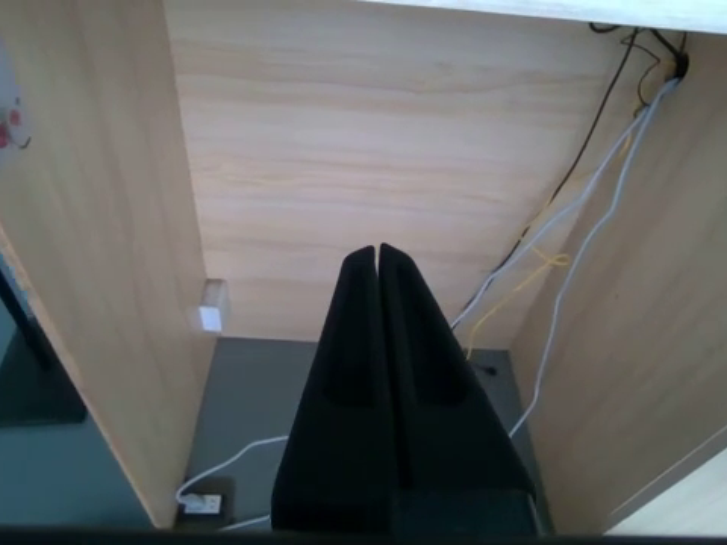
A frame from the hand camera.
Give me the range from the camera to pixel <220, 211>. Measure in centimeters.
94.8
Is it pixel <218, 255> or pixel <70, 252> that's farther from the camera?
pixel <218, 255>
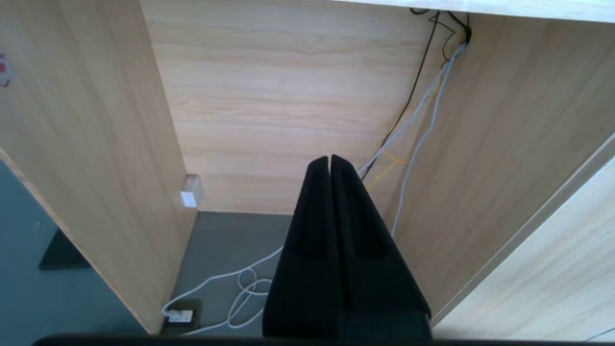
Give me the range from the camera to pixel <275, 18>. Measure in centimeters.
73.5
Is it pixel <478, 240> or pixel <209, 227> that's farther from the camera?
pixel <209, 227>
